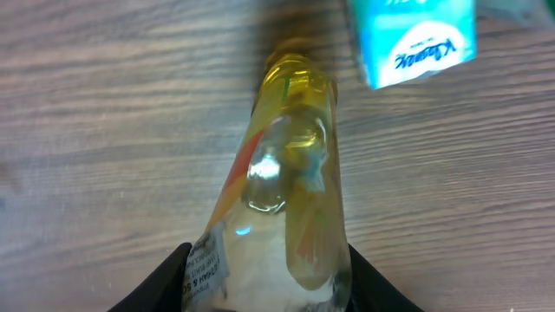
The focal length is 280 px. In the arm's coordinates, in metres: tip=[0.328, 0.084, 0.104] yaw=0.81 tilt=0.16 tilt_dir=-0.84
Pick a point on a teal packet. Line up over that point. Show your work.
Teal packet: at (414, 40)
Going straight down, the gripper lands at: (278, 115)
Offset right in the picture ≈ 0.065 m
Offset up in the picture ≈ 0.054 m
Picture right, in the arm's axes = (cos(yaw), sin(yaw)) = (cos(0.81), sin(0.81)) = (0.689, 0.724)
Picture up, in the arm's axes = (-sin(yaw), cos(yaw)) = (-0.724, 0.689)
Move = offset right × picture right + offset up × picture up = 0.065 × (0.689, 0.724) + 0.054 × (-0.724, 0.689) = (0.006, 0.084) m
New position = tip + move = (0.328, 0.084) + (0.006, 0.084) = (0.334, 0.168) m
Length of the move = √(0.006² + 0.084²) = 0.084 m
Already lined up (within 0.02 m)? 0.084 ≥ 0.02, so no
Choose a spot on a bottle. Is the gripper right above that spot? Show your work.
Bottle: at (521, 14)
Going straight down, the gripper lands at: (278, 115)
Offset right in the picture ≈ 0.128 m
Offset up in the picture ≈ 0.063 m
Picture right, in the arm's axes = (cos(yaw), sin(yaw)) = (cos(0.81), sin(0.81)) = (0.689, 0.724)
Picture up, in the arm's axes = (-sin(yaw), cos(yaw)) = (-0.724, 0.689)
Move = offset right × picture right + offset up × picture up = 0.128 × (0.689, 0.724) + 0.063 × (-0.724, 0.689) = (0.043, 0.136) m
New position = tip + move = (0.328, 0.084) + (0.043, 0.136) = (0.371, 0.220) m
Length of the move = √(0.043² + 0.136²) = 0.143 m
Lined up (within 0.02 m)? 0.143 ≥ 0.02, so no
